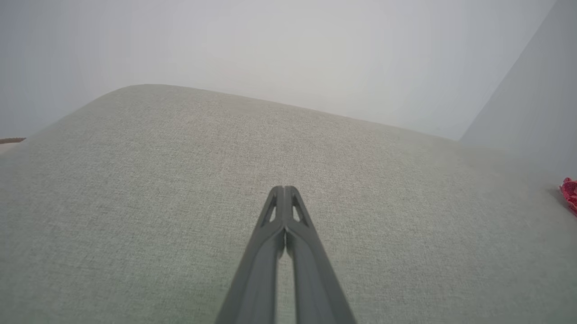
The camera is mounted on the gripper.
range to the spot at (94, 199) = 8 inches
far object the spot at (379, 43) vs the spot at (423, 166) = the spot at (379, 43)
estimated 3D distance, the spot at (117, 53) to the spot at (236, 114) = 20 inches
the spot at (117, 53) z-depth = 24 inches
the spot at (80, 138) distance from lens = 11 inches
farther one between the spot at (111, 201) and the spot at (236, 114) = the spot at (236, 114)
